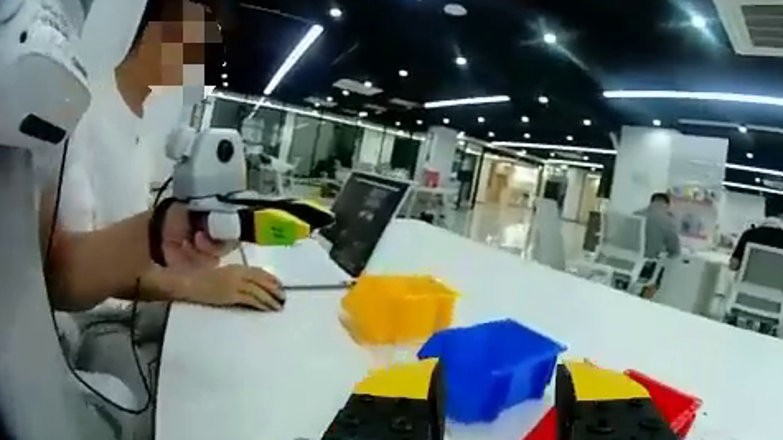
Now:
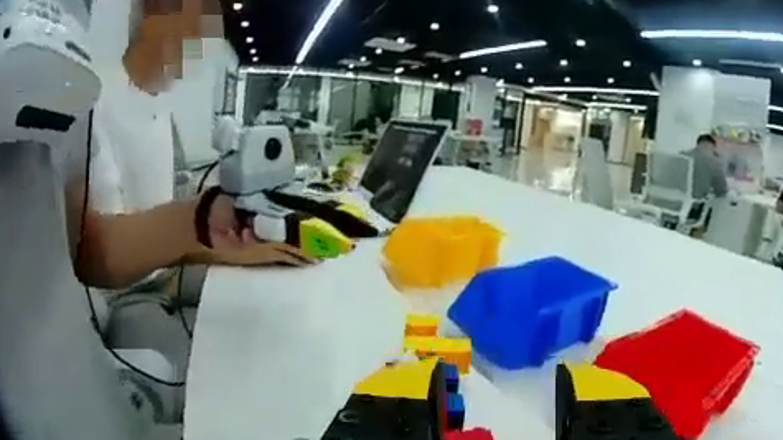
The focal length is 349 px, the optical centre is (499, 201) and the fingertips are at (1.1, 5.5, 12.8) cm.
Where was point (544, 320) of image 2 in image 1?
[496, 381]
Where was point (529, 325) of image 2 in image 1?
[482, 384]
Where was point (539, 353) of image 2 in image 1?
[491, 410]
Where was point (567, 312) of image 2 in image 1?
[518, 373]
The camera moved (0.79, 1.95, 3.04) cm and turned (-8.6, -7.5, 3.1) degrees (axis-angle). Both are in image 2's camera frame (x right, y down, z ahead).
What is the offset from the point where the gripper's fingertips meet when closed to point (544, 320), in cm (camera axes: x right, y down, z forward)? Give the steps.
In image 1: (496, 381)
Lens distortion: too large to triangulate
Depth ≈ 33.7 cm
Right of the camera ≈ 4.6 cm
Down from the camera ≈ 12.1 cm
From the fingertips = (right, down, depth) - fingertips = (4.6, 12.1, 33.7) - (1.1, 5.5, 12.8) = (3.5, 6.6, 20.9) cm
Is that point where the fingertips would close? no
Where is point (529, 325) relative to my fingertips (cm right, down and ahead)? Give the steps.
In image 1: (482, 384)
Lens distortion: too large to triangulate
Depth ≈ 33.2 cm
Right of the camera ≈ 3.0 cm
Down from the camera ≈ 12.4 cm
From the fingertips = (right, down, depth) - fingertips = (3.0, 12.4, 33.2) - (1.1, 5.5, 12.8) = (1.9, 6.9, 20.4) cm
Is that point where the fingertips would close? no
